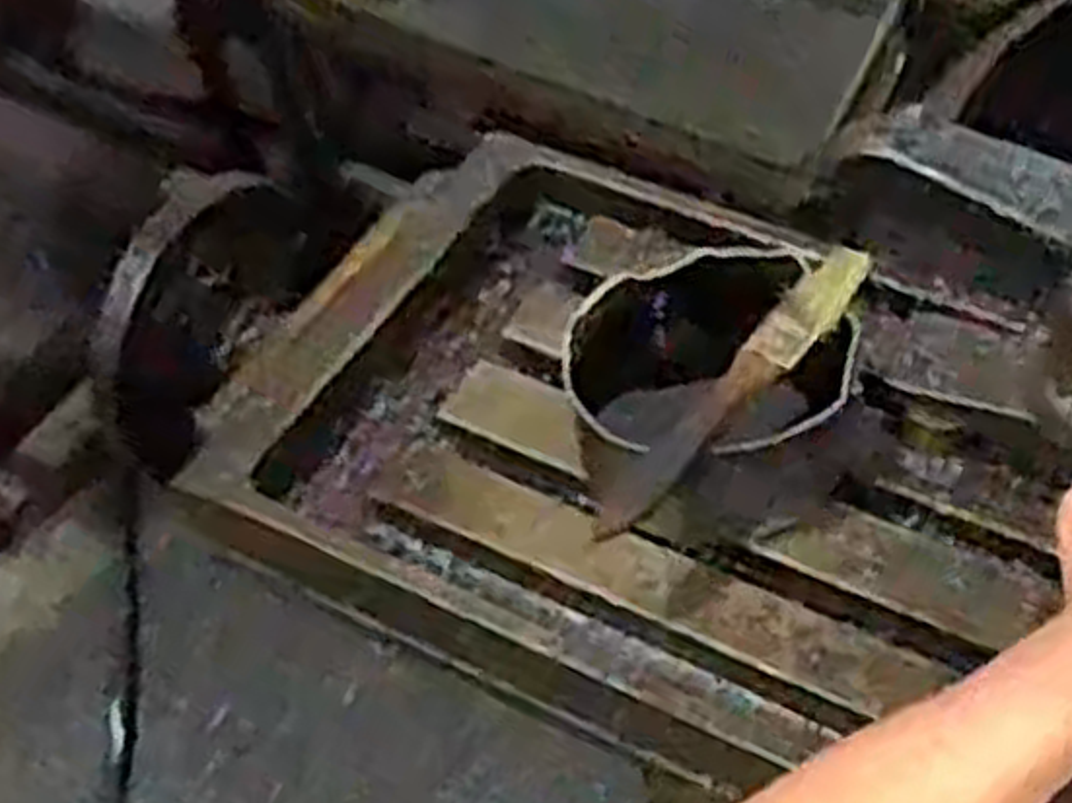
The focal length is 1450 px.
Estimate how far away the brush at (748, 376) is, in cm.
51.3
